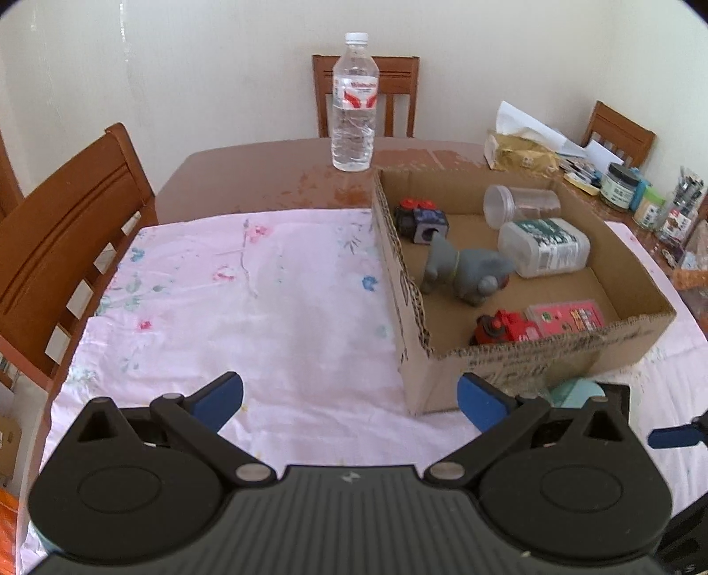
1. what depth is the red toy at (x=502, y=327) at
roughly 22.1 centimetres
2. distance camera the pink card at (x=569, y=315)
roughly 24.9 centimetres
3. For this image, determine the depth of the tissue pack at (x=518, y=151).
roughly 47.9 centimetres
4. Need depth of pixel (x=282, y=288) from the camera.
roughly 30.0 centimetres
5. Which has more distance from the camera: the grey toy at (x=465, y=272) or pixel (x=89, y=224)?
pixel (x=89, y=224)
